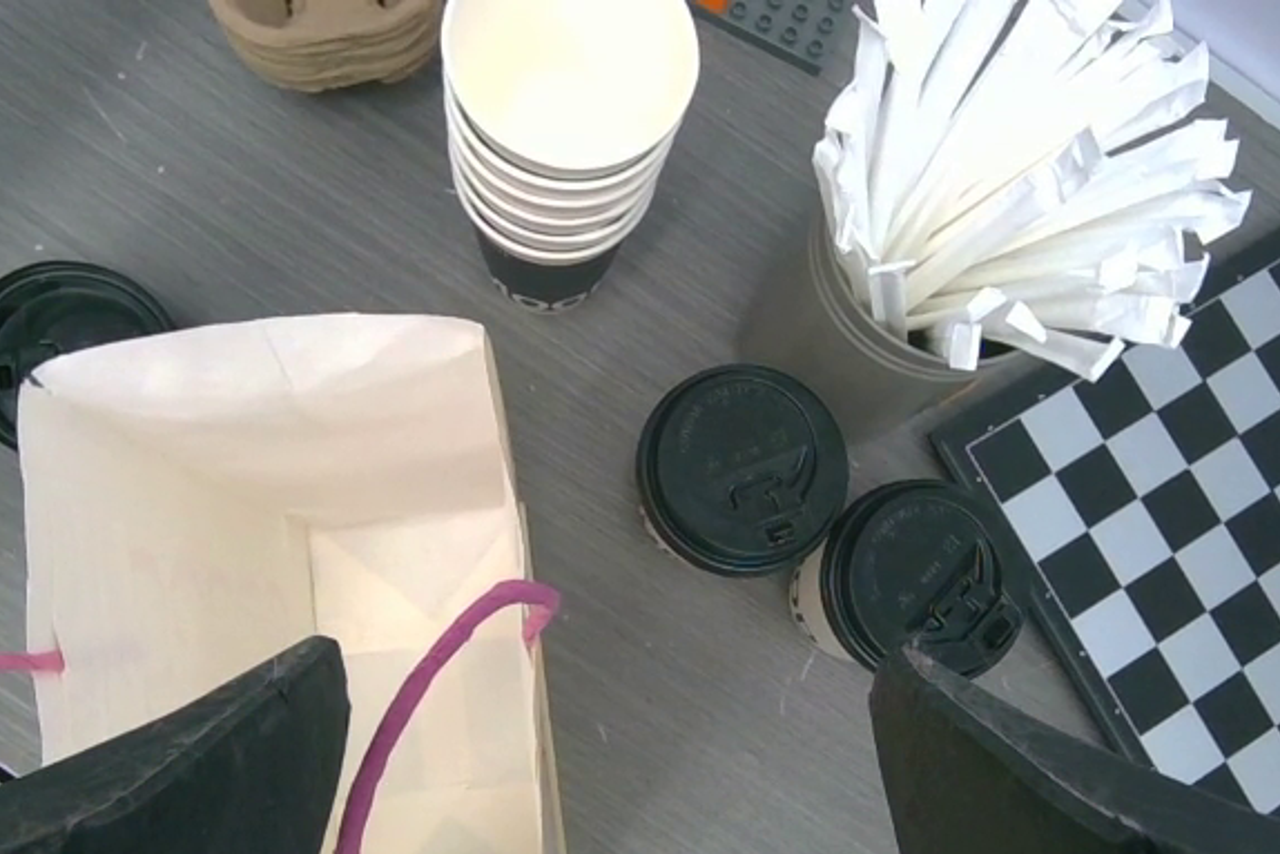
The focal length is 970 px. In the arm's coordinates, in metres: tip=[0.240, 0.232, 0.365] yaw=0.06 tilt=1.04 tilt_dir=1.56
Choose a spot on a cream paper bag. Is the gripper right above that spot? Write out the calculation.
Cream paper bag: at (195, 424)
Where the gripper would land: (542, 691)
Gap right in the picture ~ -0.104 m
Gap up in the picture ~ 0.071 m
Picture right, in the arm's axes = (cos(yaw), sin(yaw)) = (cos(0.06), sin(0.06)) = (0.998, 0.060)
Picture up, in the arm's axes = (-sin(yaw), cos(yaw)) = (-0.060, 0.998)
Move = gap right * picture right + gap up * picture up = -0.104 * (0.998, 0.060) + 0.071 * (-0.060, 0.998) = (-0.108, 0.065) m
Target = tip + move = (0.240, 0.232) + (-0.108, 0.065) = (0.132, 0.297) m
Length of the move = sqrt((-0.108)**2 + 0.065**2) = 0.126 m
Lined up (within 0.02 m)? 0.126 >= 0.02, so no
